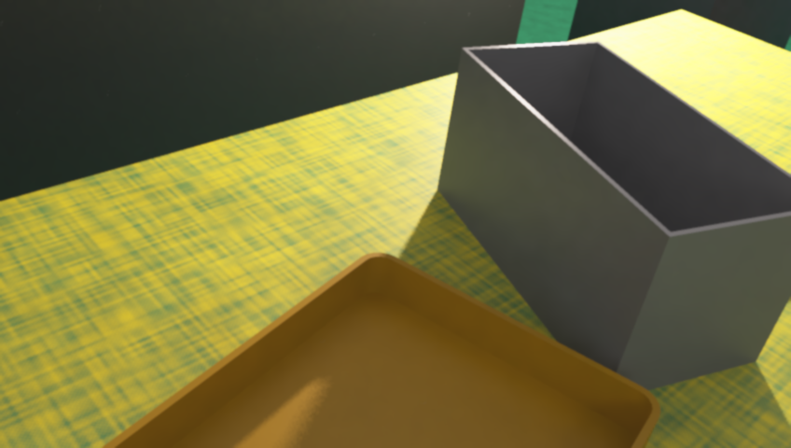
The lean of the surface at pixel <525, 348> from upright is 0°.
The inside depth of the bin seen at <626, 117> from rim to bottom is 107 mm.
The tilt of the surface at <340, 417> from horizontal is 0°.
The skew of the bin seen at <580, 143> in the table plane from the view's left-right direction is 67°.
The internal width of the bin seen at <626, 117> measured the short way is 104 mm.
